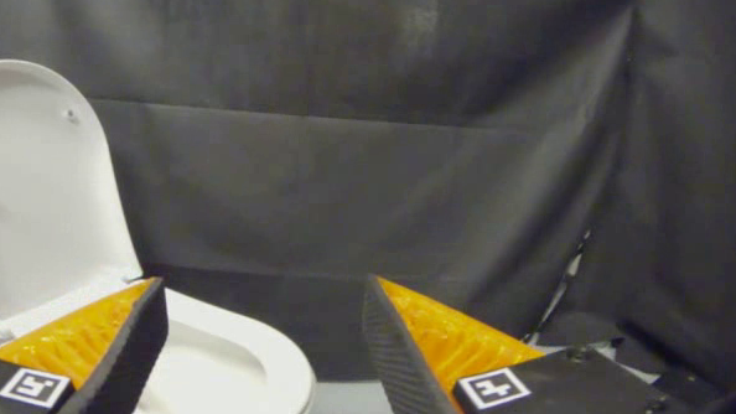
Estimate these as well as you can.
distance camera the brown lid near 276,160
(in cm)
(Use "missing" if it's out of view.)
missing

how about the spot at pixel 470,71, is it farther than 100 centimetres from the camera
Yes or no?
no

